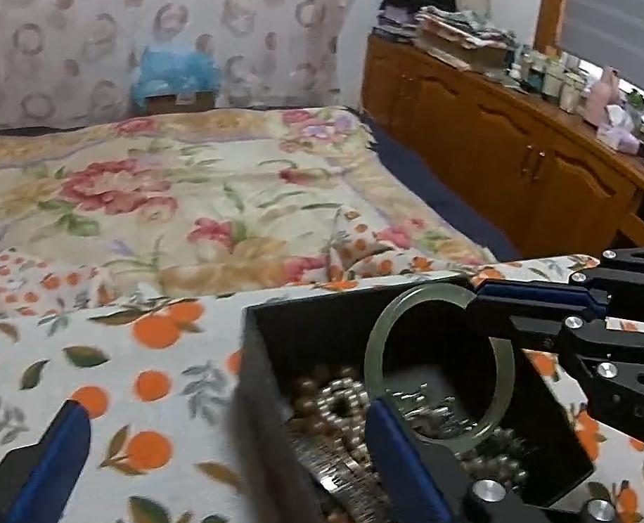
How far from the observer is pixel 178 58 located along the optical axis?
170.0 centimetres

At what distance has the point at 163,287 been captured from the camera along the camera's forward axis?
0.646 metres

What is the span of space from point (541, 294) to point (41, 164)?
1.154 meters

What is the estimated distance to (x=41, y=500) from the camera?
6.6cm

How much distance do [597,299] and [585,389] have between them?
4.8 cm

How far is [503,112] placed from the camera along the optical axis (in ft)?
4.755

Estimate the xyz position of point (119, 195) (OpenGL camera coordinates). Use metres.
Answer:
(-0.435, 0.150, -0.861)

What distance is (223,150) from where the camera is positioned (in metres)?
1.120

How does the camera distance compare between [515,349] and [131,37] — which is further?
[131,37]

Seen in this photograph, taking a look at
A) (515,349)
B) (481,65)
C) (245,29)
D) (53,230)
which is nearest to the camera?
(515,349)

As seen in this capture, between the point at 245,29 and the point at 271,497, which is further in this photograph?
the point at 245,29

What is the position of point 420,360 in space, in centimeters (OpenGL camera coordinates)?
(5.9, -5.6, -24.4)

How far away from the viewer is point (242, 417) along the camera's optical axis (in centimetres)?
20.2

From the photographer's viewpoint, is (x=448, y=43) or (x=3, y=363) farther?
(x=448, y=43)

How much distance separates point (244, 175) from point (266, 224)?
0.230m

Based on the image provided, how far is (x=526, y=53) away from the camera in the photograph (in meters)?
1.631

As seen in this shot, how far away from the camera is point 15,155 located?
939 millimetres

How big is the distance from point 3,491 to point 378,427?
9.3 centimetres

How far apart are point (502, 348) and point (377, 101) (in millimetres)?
2146

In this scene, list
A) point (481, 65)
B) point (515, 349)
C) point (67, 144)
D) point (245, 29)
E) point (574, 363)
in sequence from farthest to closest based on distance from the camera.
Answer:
point (245, 29)
point (481, 65)
point (67, 144)
point (515, 349)
point (574, 363)

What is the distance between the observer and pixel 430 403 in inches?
8.53

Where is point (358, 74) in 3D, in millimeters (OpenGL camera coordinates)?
(232, 990, -2156)

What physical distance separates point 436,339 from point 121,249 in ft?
2.068
